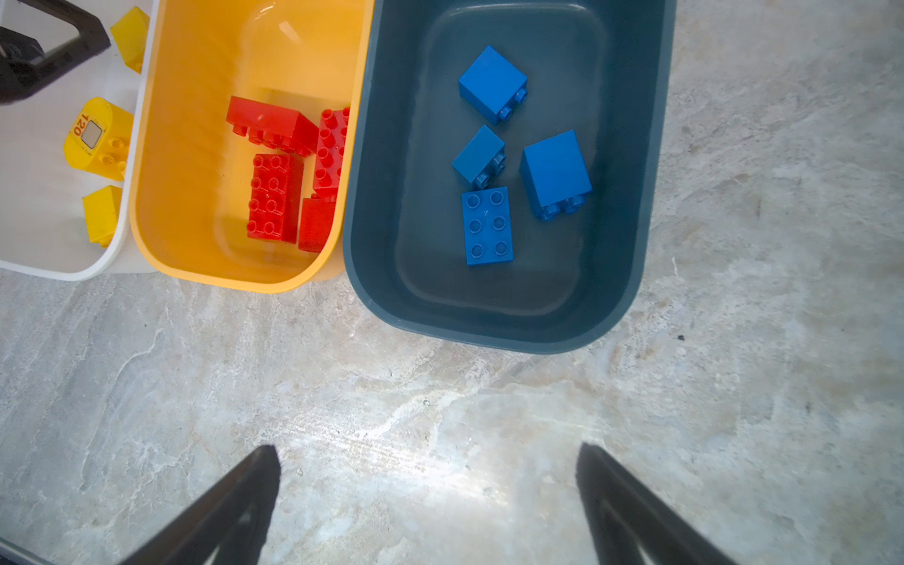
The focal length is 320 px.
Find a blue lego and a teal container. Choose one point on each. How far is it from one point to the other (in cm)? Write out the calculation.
Blue lego: at (491, 83), depth ≈ 22.5 cm
Teal container: at (591, 50), depth ≈ 22.5 cm
Difference in the image plane ≈ 7.5 cm
Depth difference = 22.5 − 22.5 = 0.0 cm
Straight-line distance = √(difference in the image plane² + depth difference²) = √(7.5² + 0.0²) = 7.5 cm
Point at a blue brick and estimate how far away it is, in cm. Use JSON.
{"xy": [478, 161], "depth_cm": 20.9}
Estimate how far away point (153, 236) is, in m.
0.229
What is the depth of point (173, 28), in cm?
23.2
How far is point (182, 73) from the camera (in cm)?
24.1
